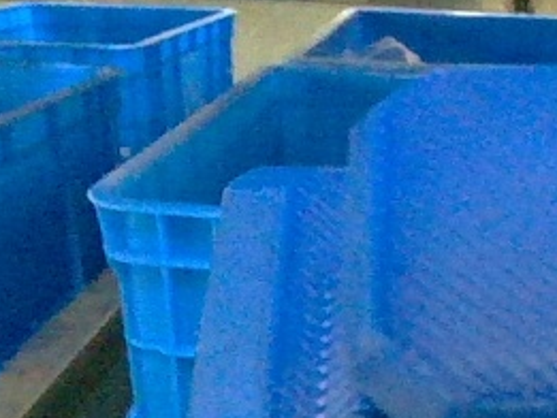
Please report the distance between the lens and the empty blue bin seen at (176, 263). In cm, please. Answer in JSON. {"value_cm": 43.2}
Depth of point (453, 397) from the viewer (cm)? Answer in JSON. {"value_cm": 5.7}
Is the distance from the camera to point (451, 303) greater than the distance to point (122, 246)? Answer in JSON. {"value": false}
Looking at this photo, is point (156, 60) or point (487, 286) farther from where the picture was taken? Answer in JSON. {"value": "point (156, 60)"}
Which is the far one, point (92, 384) or point (447, 210)? Answer in JSON. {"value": "point (92, 384)"}
